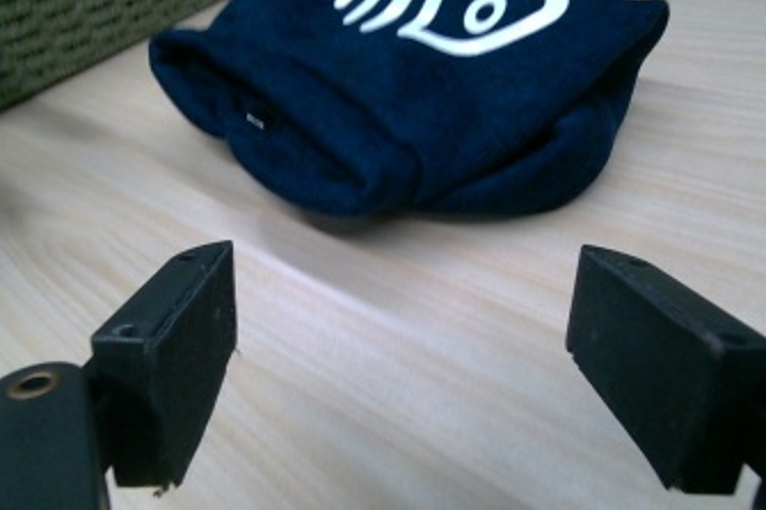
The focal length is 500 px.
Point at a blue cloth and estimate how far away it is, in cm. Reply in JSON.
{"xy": [405, 85], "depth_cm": 20.2}
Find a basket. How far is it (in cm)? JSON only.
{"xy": [74, 10], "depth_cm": 33.7}
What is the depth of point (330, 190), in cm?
17.6
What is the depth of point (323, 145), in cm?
19.2
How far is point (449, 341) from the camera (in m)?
0.160
